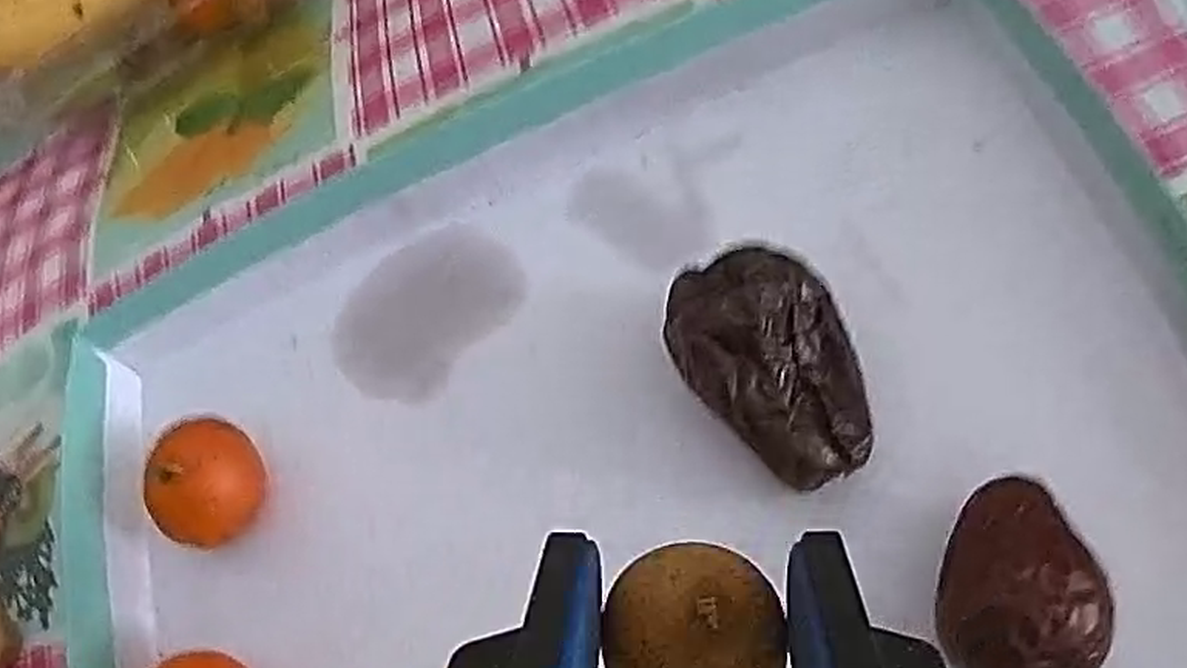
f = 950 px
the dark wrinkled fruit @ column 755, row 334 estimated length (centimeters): 5.3
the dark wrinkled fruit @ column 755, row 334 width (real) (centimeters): 3.4
